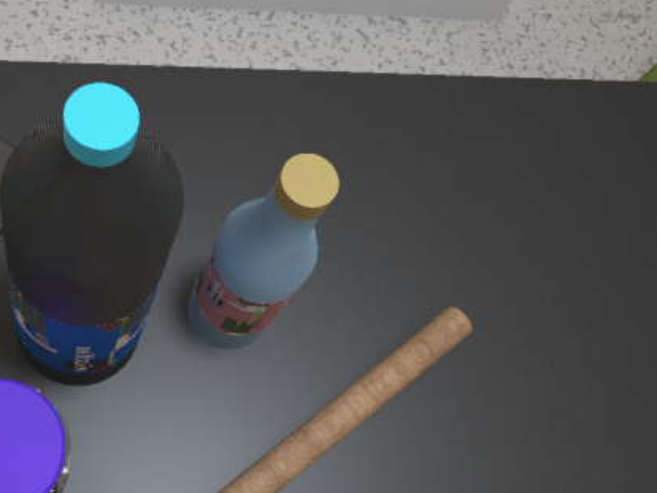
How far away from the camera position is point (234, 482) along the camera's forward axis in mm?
611

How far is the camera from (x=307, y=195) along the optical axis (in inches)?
18.17

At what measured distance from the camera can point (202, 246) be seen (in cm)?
68.4

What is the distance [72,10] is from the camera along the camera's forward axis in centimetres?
174.8

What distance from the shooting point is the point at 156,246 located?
0.42 metres

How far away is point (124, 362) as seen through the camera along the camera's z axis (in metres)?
0.62

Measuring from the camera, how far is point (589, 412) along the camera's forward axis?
0.72 meters

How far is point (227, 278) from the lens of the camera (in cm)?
54.5

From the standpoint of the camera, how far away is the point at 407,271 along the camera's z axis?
724 mm
